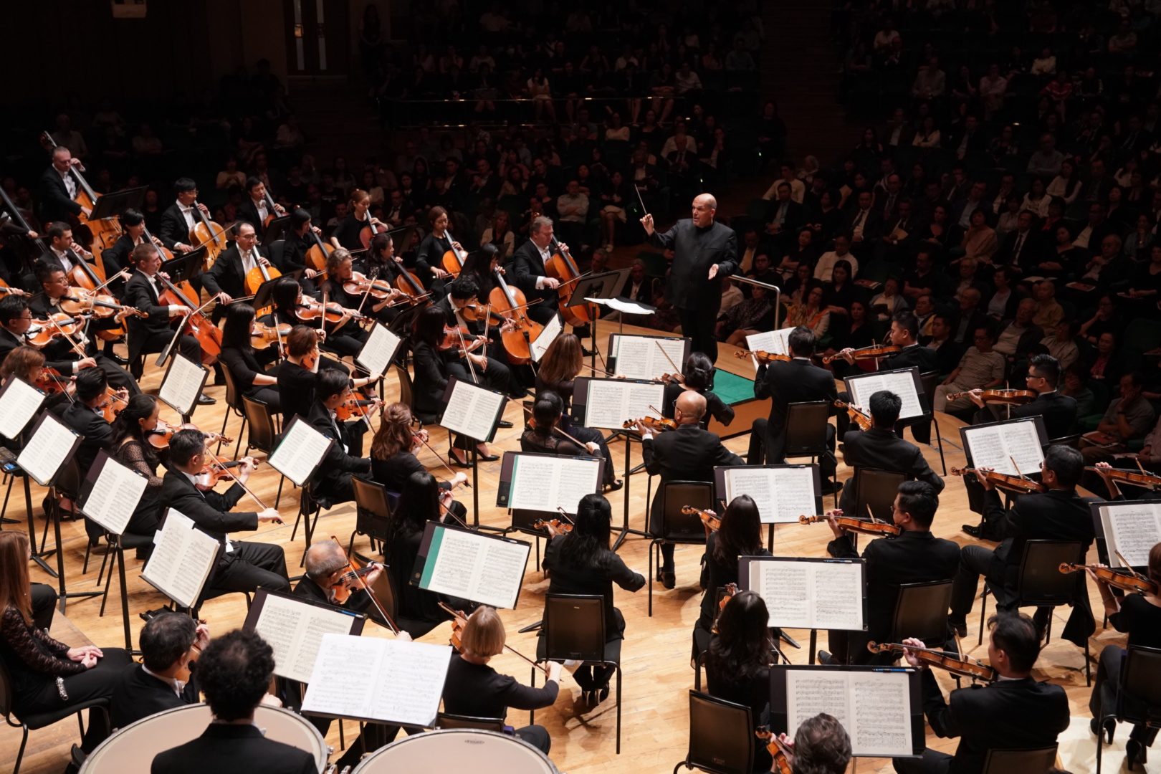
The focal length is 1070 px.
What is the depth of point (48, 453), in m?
5.26
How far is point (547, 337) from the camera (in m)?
7.66
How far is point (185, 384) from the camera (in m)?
6.50
